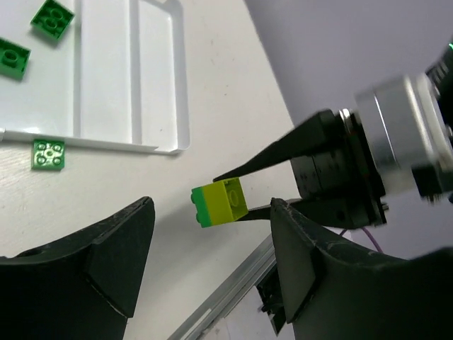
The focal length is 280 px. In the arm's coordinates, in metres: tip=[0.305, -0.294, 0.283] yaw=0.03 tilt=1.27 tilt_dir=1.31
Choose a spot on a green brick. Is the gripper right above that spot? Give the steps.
Green brick: pixel (15, 56)
Where the gripper would land: (72, 228)
Offset right in the image ≈ -0.092 m
Offset up in the image ≈ 0.182 m
Image right, in the arm's axes = (cos(yaw), sin(yaw)) = (cos(0.03), sin(0.03)) = (1.000, 0.030)
Image up, in the arm's axes = (-sin(yaw), cos(yaw)) = (-0.030, 1.000)
Move = offset right × image right + offset up × image up = -0.092 × (1.000, 0.030) + 0.182 × (-0.030, 1.000) = (-0.097, 0.179) m
Goal = tip + move = (0.305, -0.294) + (-0.097, 0.179) = (0.208, -0.115) m
Length of the move = √((-0.097)² + 0.179²) = 0.204 m
Lined up (within 0.02 m)? 0.204 ≥ 0.02, so no
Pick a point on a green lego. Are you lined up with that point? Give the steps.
Green lego: pixel (47, 157)
Where the gripper would land: (72, 228)
Offset right in the image ≈ -0.042 m
Offset up in the image ≈ 0.077 m
Image right, in the arm's axes = (cos(yaw), sin(yaw)) = (cos(0.03), sin(0.03)) = (1.000, 0.030)
Image up, in the arm's axes = (-sin(yaw), cos(yaw)) = (-0.030, 1.000)
Move = offset right × image right + offset up × image up = -0.042 × (1.000, 0.030) + 0.077 × (-0.030, 1.000) = (-0.044, 0.076) m
Goal = tip + move = (0.305, -0.294) + (-0.044, 0.076) = (0.261, -0.218) m
Length of the move = √((-0.044)² + 0.076²) = 0.088 m
Lined up (within 0.02 m)? 0.088 ≥ 0.02, so no
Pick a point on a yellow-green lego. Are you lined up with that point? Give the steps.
Yellow-green lego: pixel (221, 205)
Where the gripper would land: (72, 228)
Offset right in the image ≈ 0.043 m
Offset up in the image ≈ 0.008 m
Image right, in the arm's axes = (cos(yaw), sin(yaw)) = (cos(0.03), sin(0.03)) = (1.000, 0.030)
Image up, in the arm's axes = (-sin(yaw), cos(yaw)) = (-0.030, 1.000)
Move = offset right × image right + offset up × image up = 0.043 × (1.000, 0.030) + 0.008 × (-0.030, 1.000) = (0.043, 0.009) m
Goal = tip + move = (0.305, -0.294) + (0.043, 0.009) = (0.348, -0.285) m
Length of the move = √(0.043² + 0.009²) = 0.044 m
Lined up (within 0.02 m)? 0.044 ≥ 0.02, so no
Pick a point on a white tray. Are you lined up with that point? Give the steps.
White tray: pixel (106, 88)
Where the gripper would land: (72, 228)
Offset right in the image ≈ 0.016 m
Offset up in the image ≈ 0.195 m
Image right, in the arm's axes = (cos(yaw), sin(yaw)) = (cos(0.03), sin(0.03)) = (1.000, 0.030)
Image up, in the arm's axes = (-sin(yaw), cos(yaw)) = (-0.030, 1.000)
Move = offset right × image right + offset up × image up = 0.016 × (1.000, 0.030) + 0.195 × (-0.030, 1.000) = (0.010, 0.195) m
Goal = tip + move = (0.305, -0.294) + (0.010, 0.195) = (0.315, -0.099) m
Length of the move = √(0.010² + 0.195²) = 0.195 m
Lined up (within 0.02 m)? 0.195 ≥ 0.02, so no
